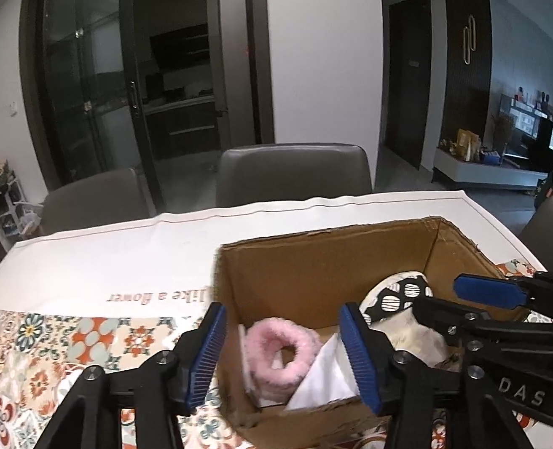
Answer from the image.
How much farther into the scene does point [387, 190] lie than point [342, 206]? Reply in plain English.
Compared with point [342, 206], point [387, 190] is farther from the lens by 1.61 m.
What distance is there between point [387, 190] and point [211, 206]? Reply in plain English.
distance from point [387, 190] to point [211, 206] is roughly 1.51 m
Please tell me the depth of point [340, 73] as seen from the camera. Reply in plain English.
Seen from the camera, point [340, 73] lies at a depth of 1.12 m.
